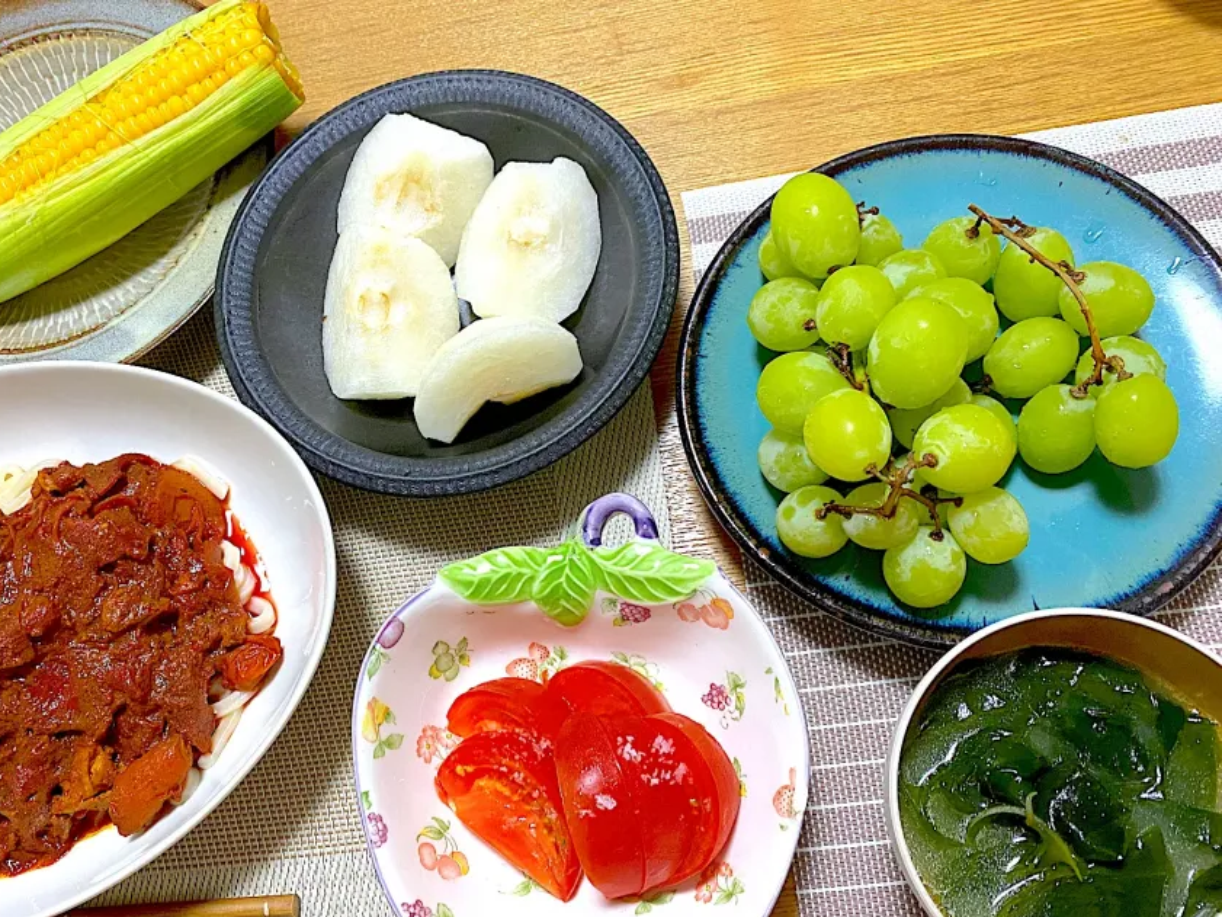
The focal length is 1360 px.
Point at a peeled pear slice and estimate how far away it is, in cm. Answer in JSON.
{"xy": [384, 314], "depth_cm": 51.3}
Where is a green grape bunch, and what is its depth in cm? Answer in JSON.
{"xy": [930, 390], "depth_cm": 44.0}
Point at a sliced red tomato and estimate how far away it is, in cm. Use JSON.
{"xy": [599, 807], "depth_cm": 44.3}
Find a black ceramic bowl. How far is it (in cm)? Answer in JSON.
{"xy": [302, 259], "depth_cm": 54.1}
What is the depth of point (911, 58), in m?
0.56
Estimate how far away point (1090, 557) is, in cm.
47.4
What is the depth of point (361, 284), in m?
0.52
